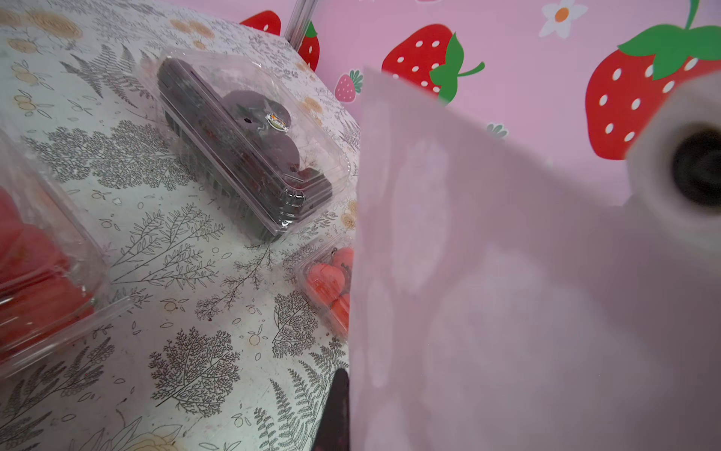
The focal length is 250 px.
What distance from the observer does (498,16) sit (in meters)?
0.46

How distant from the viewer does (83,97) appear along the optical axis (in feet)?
0.82

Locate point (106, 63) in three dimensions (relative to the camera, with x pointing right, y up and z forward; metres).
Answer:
(-0.280, 0.183, 0.288)

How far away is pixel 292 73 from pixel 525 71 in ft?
1.52

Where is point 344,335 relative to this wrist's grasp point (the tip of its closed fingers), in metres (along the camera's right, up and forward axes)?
(-0.007, -0.043, 0.150)

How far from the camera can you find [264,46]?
0.55 metres

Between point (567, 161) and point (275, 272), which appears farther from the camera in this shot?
point (567, 161)

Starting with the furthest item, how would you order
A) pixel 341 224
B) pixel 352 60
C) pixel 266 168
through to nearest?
pixel 352 60 → pixel 341 224 → pixel 266 168

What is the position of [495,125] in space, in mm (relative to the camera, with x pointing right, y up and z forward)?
(298, 209, 520)

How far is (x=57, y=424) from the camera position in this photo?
0.14 metres

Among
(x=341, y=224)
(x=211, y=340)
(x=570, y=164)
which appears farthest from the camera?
(x=570, y=164)

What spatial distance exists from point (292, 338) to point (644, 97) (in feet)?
2.06

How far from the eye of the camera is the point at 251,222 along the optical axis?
9.92 inches

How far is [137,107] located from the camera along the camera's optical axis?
280 millimetres

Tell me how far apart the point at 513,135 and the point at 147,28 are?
25.32 inches

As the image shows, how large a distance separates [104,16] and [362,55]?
474 mm

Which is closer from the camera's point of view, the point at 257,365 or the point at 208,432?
the point at 208,432

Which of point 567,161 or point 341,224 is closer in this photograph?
point 341,224

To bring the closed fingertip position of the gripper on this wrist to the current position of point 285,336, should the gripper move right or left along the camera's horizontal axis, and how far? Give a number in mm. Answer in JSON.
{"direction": "left", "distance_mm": 63}

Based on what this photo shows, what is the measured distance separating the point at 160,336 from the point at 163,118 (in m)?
0.24

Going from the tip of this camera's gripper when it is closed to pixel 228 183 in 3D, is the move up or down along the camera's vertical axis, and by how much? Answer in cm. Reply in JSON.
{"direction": "up", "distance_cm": 9.5}

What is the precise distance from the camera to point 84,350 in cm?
16.0

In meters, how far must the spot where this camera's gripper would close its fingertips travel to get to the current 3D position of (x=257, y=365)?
0.15

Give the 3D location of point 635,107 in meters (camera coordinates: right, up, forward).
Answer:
(0.465, 0.194, 0.413)

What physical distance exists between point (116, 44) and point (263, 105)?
0.22 m

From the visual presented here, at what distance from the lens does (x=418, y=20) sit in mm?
533

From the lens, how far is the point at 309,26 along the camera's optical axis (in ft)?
2.18
